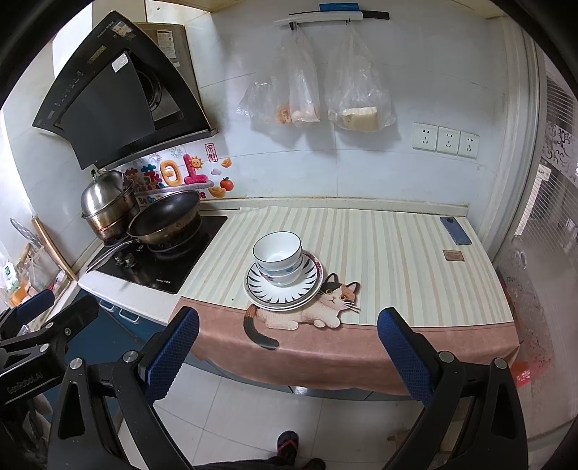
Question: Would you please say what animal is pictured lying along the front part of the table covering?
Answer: A cat

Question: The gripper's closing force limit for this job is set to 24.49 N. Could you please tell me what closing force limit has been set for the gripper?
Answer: 24.49 N

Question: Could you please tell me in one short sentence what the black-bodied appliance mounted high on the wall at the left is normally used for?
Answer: It draws away smoke, steam and cooking smells from above a stove.

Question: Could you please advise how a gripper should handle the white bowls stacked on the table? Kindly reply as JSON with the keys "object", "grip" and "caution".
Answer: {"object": "stacked white bowls", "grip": "hold the rim gently and lift straight up", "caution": "avoid squeezing hard or knocking them, as they may chip or break"}

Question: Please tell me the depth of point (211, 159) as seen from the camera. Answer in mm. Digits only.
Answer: 813

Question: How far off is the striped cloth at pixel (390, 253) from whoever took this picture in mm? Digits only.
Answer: 624

